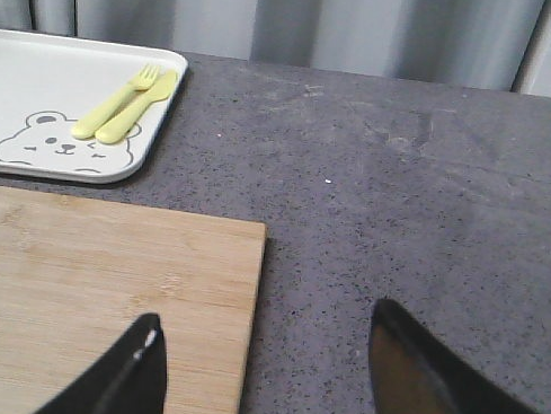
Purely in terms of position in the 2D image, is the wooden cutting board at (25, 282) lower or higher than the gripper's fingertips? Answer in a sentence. In the 2D image, the wooden cutting board at (25, 282) appears higher than the gripper's fingertips.
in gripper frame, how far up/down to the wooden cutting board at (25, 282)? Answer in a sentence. You'd move 0.095 m down.
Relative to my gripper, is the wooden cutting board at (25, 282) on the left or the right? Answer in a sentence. That's left.
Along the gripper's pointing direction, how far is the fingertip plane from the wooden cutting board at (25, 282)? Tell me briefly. About 0.196 m, forward only.
